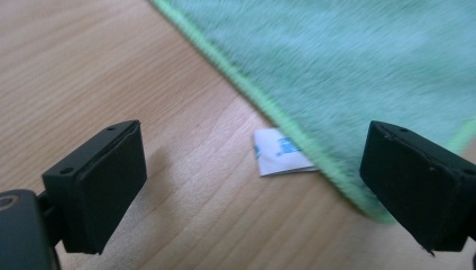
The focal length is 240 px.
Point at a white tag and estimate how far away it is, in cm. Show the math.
Pixel: (282, 159)
Opposite edges: (283, 135), (287, 172)
Apparent size = sqrt((287 - 283)^2 + (172 - 135)^2) = 37 px
Physical size: about 1.7 cm
Depth = focal length * physical size / apparent size = 240 * 1.7 / 37 = 11.0 cm
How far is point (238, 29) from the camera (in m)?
0.13
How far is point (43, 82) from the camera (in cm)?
12.0
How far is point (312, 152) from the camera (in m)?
0.11
